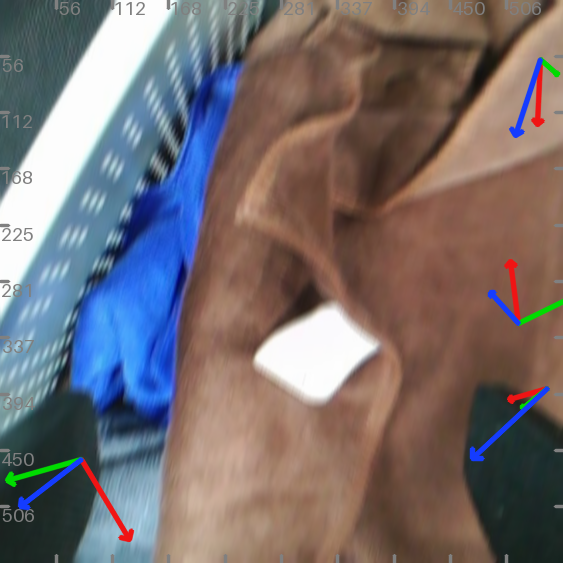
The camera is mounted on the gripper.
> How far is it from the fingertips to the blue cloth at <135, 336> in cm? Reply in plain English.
Distance from the fingertips to the blue cloth at <135, 336>: 8.9 cm.
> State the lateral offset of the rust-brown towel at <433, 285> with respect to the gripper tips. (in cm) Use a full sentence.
For the fingers to line up with the rust-brown towel at <433, 285>, the hand should shift 5.4 cm to the right.
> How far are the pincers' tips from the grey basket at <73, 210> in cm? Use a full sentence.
The grey basket at <73, 210> is located 6.5 cm from the end effector's fingertips.
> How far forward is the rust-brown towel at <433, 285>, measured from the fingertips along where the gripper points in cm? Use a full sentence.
The approach-axis offset between the TCP and the rust-brown towel at <433, 285> is 9.3 cm.
